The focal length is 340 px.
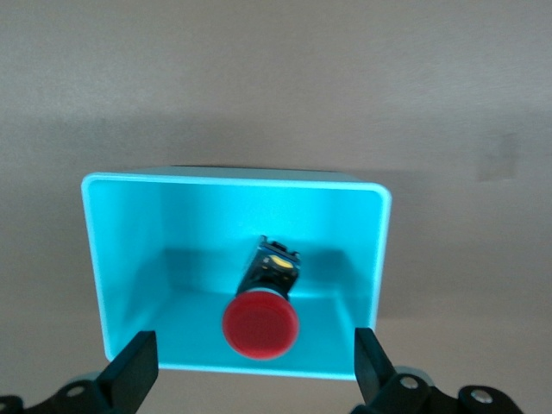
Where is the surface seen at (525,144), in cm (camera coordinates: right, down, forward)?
(15.7, -4.2, 21.0)

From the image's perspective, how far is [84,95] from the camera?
214 millimetres

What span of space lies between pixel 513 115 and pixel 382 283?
137mm

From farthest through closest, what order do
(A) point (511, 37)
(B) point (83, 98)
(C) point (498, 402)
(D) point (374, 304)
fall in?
(B) point (83, 98) > (A) point (511, 37) > (D) point (374, 304) > (C) point (498, 402)

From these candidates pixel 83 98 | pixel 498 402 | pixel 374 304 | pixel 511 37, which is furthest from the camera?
pixel 83 98

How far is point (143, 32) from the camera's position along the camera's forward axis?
0.202 m

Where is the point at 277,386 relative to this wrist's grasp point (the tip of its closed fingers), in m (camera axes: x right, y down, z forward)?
(0.009, 0.082, 0.108)

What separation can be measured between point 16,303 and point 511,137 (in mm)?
376

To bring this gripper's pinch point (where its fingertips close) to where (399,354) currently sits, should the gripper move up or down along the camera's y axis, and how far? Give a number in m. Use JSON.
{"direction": "down", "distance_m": 0.050}

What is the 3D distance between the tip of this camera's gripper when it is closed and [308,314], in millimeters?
74

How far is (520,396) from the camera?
26.4 cm

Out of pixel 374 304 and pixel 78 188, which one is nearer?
pixel 374 304

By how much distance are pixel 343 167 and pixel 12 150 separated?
22.5 cm

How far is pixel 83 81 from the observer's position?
0.211m

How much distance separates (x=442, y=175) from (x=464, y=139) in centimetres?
2.6

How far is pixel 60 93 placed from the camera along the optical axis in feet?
0.703

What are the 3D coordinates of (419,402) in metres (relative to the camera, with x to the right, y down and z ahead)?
(0.041, 0.055, 0.096)

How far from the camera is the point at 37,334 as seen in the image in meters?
0.268

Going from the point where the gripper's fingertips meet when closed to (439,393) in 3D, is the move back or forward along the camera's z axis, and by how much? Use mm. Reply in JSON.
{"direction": "back", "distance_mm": 60}

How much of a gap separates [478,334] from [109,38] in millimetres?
327

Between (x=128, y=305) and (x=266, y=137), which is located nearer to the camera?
(x=128, y=305)

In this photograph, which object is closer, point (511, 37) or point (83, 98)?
point (511, 37)

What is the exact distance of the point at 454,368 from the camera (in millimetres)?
260

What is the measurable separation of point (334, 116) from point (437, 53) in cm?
7.0

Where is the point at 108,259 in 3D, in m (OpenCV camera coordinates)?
(-0.089, 0.025, 0.174)

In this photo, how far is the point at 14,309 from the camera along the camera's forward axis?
0.262m

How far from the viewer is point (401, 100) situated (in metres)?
0.206
